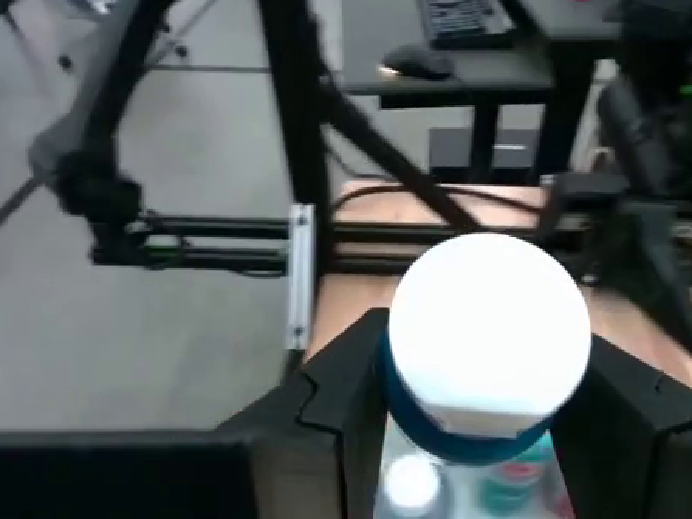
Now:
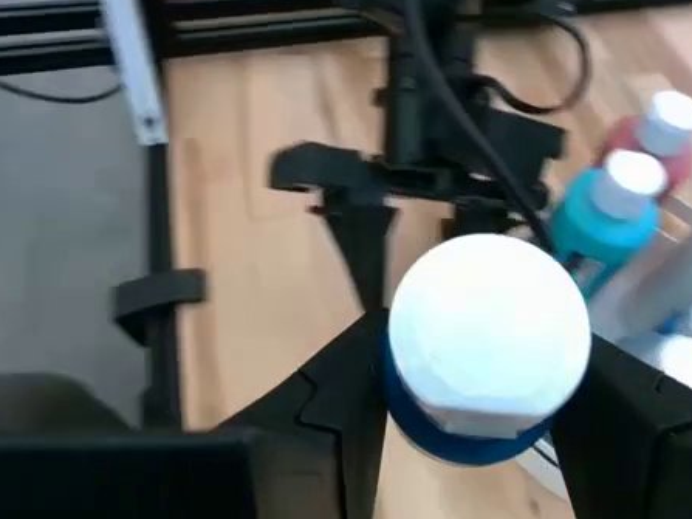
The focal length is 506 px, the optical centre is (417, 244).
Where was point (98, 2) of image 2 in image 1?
[289, 222]
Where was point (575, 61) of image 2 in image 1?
hidden
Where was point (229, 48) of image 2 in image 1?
[374, 272]
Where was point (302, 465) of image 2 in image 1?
on the gripper
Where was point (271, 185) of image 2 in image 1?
hidden
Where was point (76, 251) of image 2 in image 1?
[218, 363]
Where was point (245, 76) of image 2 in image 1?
[380, 299]
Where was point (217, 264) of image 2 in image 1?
hidden
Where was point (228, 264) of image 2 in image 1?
hidden
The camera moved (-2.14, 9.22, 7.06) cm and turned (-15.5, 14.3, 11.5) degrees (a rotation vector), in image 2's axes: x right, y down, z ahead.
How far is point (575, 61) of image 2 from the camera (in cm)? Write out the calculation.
Same point in image 1: hidden, so can't triangulate
Depth by eye ≈ 53.6 cm
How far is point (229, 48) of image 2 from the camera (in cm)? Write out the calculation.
Same point in image 1: (374, 272)
Lens distortion: small
With the camera's turn undone = (374, 272) rotated by (15.5, -14.3, -11.5) degrees = (232, 154)
Parallax in y = 154 - 48 = 106 px
Pixels from centre = 154 - 244 = -90 px
Depth = (focal length · move down - pixels from centre · move ahead) / parallax = (506 · 9.22 - (-90) · 7.06) / 106 = (4665.32 - (-635.4)) / 106 = 5300.72 / 106 = 50.0 cm
